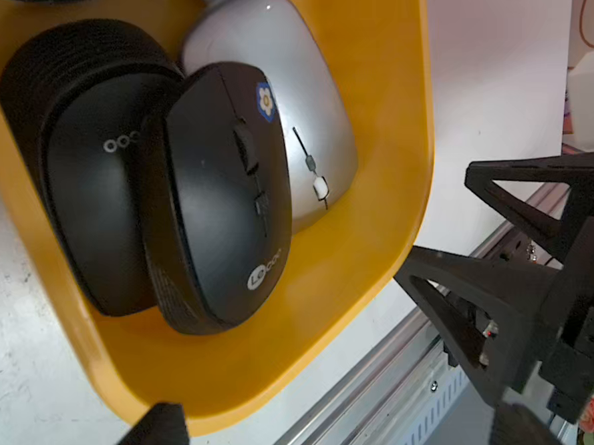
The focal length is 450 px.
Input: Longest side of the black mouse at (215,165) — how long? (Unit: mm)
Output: 79 millimeters
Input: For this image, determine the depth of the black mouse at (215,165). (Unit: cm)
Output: 13.3 centimeters
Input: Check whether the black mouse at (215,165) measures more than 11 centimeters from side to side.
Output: No
